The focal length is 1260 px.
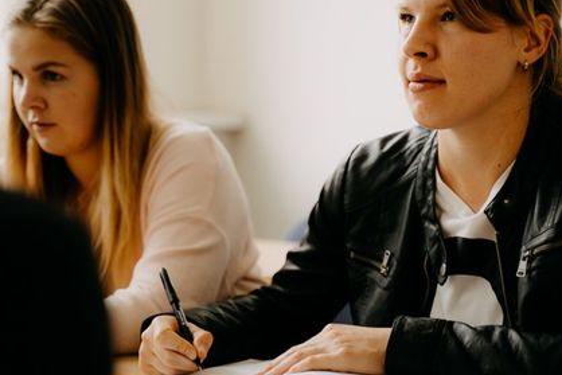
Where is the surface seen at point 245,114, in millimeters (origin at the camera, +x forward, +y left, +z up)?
(4950, 139, 284)

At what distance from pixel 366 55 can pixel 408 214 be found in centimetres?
267

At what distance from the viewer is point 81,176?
2.58 metres

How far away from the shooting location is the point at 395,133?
211 cm

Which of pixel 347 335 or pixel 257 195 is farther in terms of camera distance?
pixel 257 195

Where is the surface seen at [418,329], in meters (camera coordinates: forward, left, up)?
(1.64, -0.18, -0.19)

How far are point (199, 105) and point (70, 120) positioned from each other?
2.61 m

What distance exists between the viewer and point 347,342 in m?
1.67

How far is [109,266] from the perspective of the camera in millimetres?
2414

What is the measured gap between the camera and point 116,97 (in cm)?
247

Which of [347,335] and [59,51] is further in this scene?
[59,51]

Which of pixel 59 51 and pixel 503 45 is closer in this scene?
pixel 503 45

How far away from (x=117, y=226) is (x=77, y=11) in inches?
16.4

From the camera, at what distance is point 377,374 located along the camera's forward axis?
5.43 feet

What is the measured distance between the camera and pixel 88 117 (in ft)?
8.10

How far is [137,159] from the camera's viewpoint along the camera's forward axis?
8.03 feet

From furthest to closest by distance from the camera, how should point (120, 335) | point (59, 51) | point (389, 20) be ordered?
1. point (389, 20)
2. point (59, 51)
3. point (120, 335)

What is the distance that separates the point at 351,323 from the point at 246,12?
2.91m

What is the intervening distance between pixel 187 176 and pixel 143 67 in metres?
0.28

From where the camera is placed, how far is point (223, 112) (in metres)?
5.03

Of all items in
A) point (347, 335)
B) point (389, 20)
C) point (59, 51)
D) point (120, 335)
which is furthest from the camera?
point (389, 20)

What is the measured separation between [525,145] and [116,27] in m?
0.95

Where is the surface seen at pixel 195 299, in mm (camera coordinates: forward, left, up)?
(2299, 154, -202)
